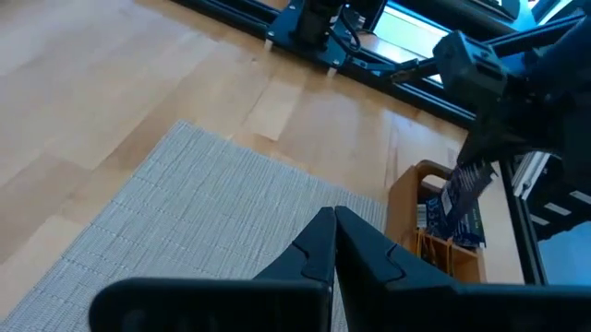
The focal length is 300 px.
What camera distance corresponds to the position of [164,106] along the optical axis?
34.2 cm

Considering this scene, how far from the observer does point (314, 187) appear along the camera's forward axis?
33.5cm

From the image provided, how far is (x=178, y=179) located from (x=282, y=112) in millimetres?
163

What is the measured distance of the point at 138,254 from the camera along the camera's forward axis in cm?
24.2

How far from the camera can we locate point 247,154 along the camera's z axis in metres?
0.34

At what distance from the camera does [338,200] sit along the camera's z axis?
0.33m

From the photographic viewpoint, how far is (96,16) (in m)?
0.40

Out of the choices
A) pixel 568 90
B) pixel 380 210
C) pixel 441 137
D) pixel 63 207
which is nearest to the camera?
pixel 568 90

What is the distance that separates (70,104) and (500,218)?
1.734 feet

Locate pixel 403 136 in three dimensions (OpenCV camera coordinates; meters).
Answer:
(0.153, -0.048, 0.434)

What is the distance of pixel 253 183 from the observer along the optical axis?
31.5 cm

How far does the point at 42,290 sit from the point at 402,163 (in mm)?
385

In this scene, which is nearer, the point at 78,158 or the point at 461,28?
the point at 78,158

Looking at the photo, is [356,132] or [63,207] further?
[356,132]

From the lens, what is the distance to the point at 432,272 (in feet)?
0.20

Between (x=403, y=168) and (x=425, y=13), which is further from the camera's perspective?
(x=425, y=13)

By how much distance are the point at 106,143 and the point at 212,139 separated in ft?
0.34

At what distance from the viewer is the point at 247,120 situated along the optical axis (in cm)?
36.6

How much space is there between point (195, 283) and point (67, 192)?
0.29m

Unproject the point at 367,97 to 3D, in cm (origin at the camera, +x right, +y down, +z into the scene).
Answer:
(10.8, -11.2, 46.6)

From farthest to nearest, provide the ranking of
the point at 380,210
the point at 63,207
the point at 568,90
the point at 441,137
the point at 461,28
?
1. the point at 461,28
2. the point at 441,137
3. the point at 380,210
4. the point at 63,207
5. the point at 568,90

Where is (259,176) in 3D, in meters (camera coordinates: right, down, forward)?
(-0.042, 0.008, 0.321)

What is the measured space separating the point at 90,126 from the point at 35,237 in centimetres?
11.9
